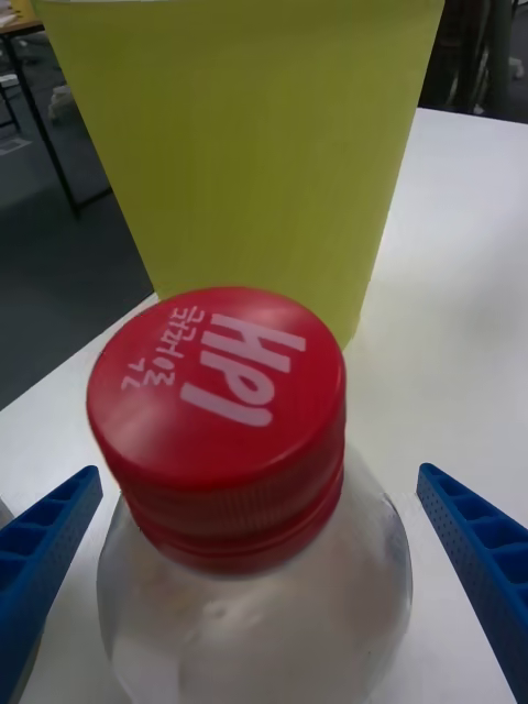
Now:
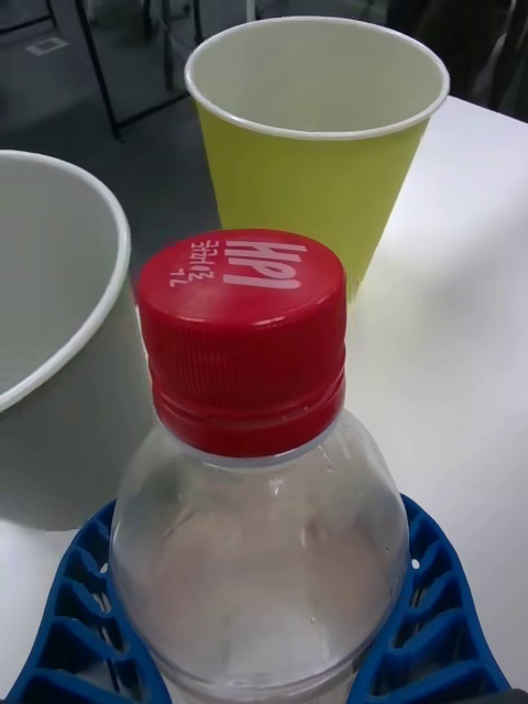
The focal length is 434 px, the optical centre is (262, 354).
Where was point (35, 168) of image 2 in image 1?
out of view
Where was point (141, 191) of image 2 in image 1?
[103, 268]
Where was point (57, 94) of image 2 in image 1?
[17, 186]
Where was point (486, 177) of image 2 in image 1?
[486, 180]
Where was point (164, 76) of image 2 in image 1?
hidden
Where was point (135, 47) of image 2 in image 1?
hidden
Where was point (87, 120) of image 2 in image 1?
[47, 206]
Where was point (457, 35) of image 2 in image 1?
hidden
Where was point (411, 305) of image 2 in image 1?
[434, 342]
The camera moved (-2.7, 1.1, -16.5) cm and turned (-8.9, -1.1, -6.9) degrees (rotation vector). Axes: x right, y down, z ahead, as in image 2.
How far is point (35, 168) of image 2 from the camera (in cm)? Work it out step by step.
Match in image 1: out of view, so can't triangulate
Depth ≈ 27.3 cm
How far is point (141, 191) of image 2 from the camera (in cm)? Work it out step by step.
Match in image 1: (103, 268)
Lens distortion: small
Without the rotation = (103, 268) rotated by (8.9, 1.1, 6.9) degrees = (121, 177)
Disparity in x = 121 - 141 = -20 px
Pixels from centre = 121 - 262 = -141 px
Depth = (focal length · move right - pixels from centre · move ahead) / disparity = (434 · (-2.7) - (-141) · (-16.5)) / (-20) = (-1171.8 - 2326.5) / (-20) = -3498.3 / (-20) = 174.9 cm
